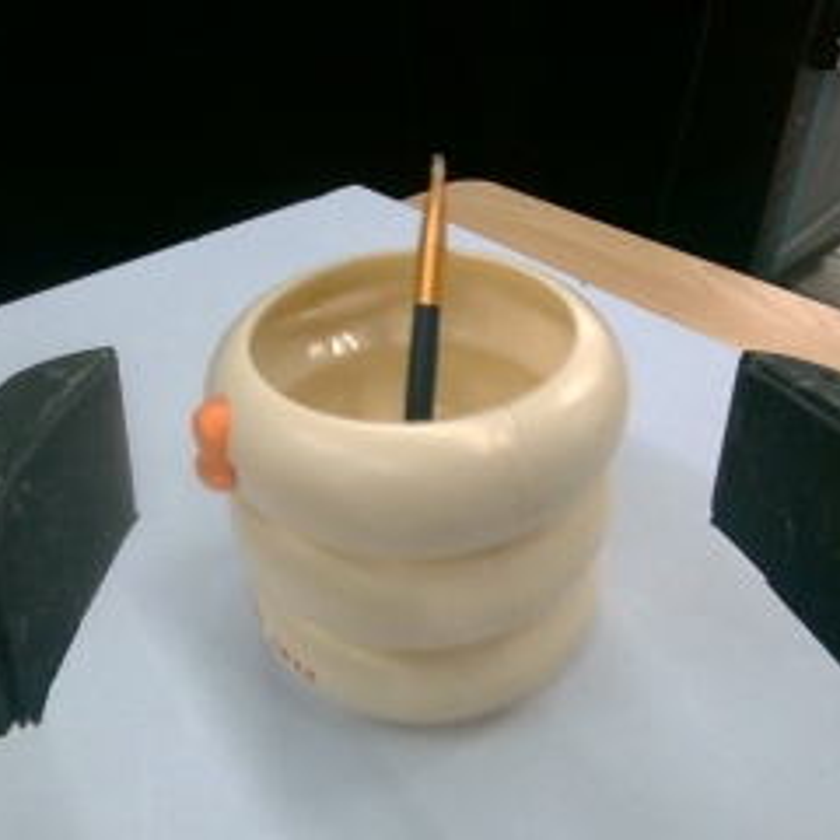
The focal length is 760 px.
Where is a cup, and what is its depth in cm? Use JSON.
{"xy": [418, 526], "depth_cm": 15.6}
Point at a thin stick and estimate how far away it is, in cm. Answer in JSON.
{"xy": [432, 306], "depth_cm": 19.7}
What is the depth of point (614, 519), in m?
0.261
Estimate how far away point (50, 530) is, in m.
0.081
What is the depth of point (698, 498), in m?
0.266
